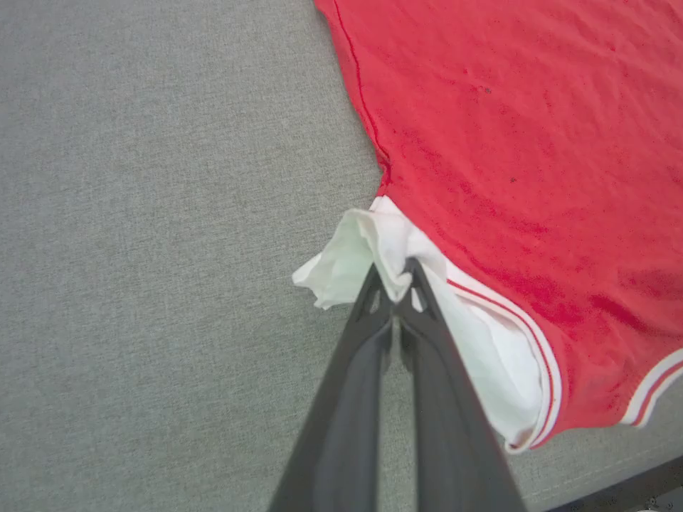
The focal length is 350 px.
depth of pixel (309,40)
9.4 in
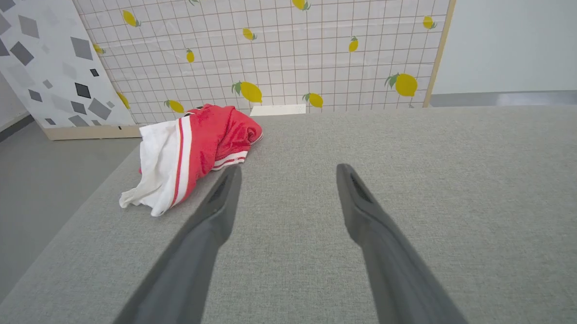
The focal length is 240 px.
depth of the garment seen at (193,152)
11.0 in
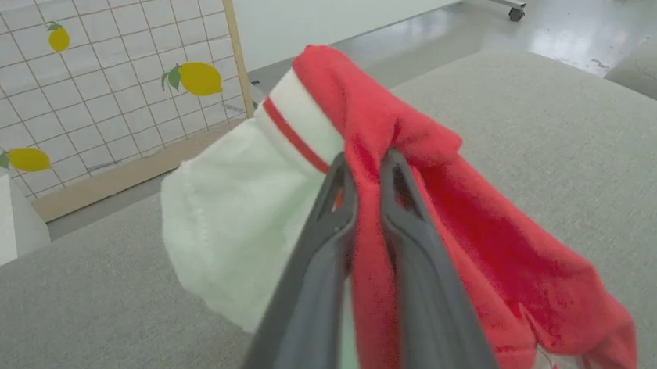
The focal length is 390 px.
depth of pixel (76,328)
10.7 in
